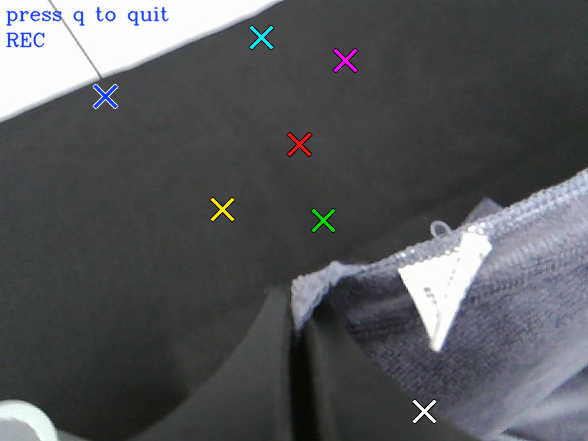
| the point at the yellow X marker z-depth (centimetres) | 59.0 |
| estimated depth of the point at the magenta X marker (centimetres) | 71.2 |
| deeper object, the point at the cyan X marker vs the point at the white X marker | point at the cyan X marker |
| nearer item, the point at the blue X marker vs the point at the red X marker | point at the red X marker |
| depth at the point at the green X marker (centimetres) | 55.0 |
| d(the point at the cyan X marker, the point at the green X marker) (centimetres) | 40.4 |
